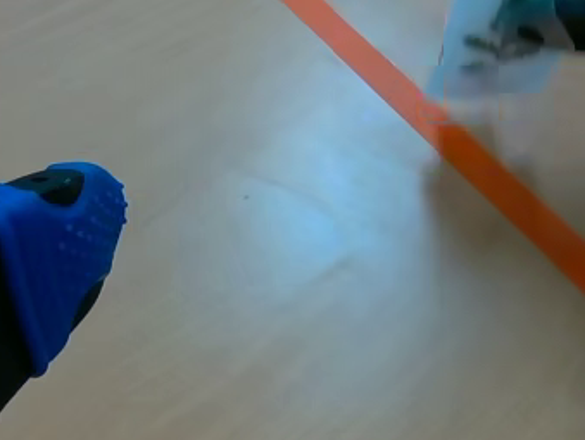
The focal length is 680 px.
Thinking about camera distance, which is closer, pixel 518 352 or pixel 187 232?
pixel 518 352

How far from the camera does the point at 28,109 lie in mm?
360

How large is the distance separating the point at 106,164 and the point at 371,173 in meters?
0.131

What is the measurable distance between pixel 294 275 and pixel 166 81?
0.130 metres

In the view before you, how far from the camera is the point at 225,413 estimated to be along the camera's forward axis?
0.937 ft

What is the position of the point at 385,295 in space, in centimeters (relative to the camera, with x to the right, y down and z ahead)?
(4.1, 3.3, 30.1)

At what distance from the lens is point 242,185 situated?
1.085 feet

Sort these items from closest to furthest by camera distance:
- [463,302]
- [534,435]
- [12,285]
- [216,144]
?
[12,285]
[534,435]
[463,302]
[216,144]

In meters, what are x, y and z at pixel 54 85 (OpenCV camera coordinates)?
(-0.127, -0.072, 0.366)

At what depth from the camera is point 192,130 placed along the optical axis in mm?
346

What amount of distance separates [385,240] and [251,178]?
0.237 ft

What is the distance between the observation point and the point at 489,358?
28.6 cm

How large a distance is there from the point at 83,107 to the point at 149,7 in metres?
0.073

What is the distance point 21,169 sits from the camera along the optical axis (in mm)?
344

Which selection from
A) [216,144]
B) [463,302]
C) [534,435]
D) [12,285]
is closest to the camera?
[12,285]

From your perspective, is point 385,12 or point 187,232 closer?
point 187,232

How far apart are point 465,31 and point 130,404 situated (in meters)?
0.205

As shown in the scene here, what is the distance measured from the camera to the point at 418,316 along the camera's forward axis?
296mm

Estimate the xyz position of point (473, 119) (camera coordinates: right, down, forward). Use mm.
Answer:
(92, -51, 336)

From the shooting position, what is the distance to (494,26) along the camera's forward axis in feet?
0.851

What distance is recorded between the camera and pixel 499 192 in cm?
31.8

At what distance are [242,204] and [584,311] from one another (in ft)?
0.530

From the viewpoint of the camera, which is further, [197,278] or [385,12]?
[385,12]
